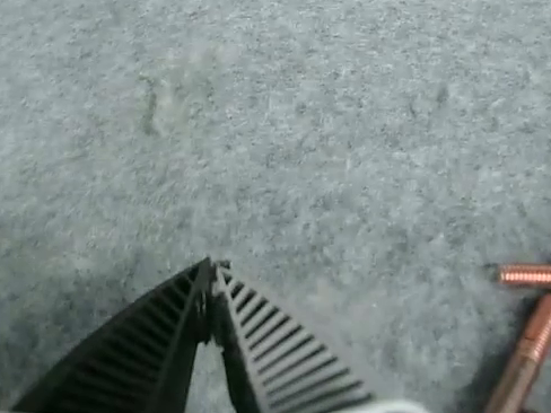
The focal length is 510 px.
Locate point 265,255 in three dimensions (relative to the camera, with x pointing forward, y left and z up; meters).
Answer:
(0.210, 0.004, -0.020)

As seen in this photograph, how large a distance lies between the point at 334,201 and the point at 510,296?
7.5 cm

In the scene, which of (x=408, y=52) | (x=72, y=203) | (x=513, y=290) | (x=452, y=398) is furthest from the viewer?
(x=408, y=52)

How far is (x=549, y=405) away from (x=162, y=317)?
0.447ft

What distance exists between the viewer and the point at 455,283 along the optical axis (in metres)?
0.20

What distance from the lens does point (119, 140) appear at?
0.25 meters

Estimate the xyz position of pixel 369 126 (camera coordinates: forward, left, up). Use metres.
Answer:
(0.247, -0.045, 0.038)

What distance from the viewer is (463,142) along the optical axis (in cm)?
23.8

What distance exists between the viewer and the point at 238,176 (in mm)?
234

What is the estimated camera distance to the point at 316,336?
0.328 feet

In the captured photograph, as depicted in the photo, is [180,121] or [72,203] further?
[180,121]

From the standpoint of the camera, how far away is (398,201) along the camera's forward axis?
0.22 metres

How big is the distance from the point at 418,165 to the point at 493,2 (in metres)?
0.13

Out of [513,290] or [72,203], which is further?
[72,203]

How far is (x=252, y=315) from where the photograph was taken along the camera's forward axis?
10.9 centimetres

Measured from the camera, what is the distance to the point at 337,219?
21.8 centimetres

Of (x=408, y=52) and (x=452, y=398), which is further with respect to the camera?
(x=408, y=52)

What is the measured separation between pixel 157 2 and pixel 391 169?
19.2 centimetres

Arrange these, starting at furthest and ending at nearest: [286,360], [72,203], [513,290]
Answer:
[72,203]
[513,290]
[286,360]

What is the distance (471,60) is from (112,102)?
0.19 m

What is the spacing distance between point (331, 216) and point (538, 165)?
0.09m

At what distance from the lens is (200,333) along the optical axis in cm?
11.8

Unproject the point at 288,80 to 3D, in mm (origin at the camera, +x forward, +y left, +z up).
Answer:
(270, -7, 67)
